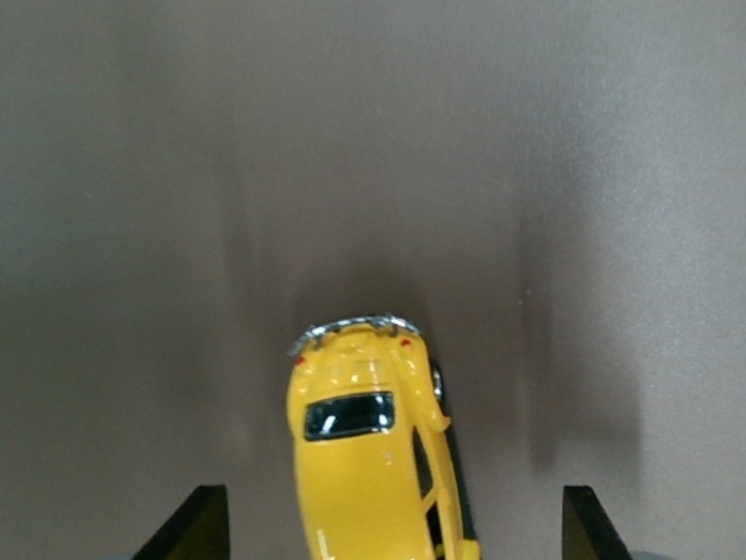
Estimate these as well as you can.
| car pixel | column 380, row 488 |
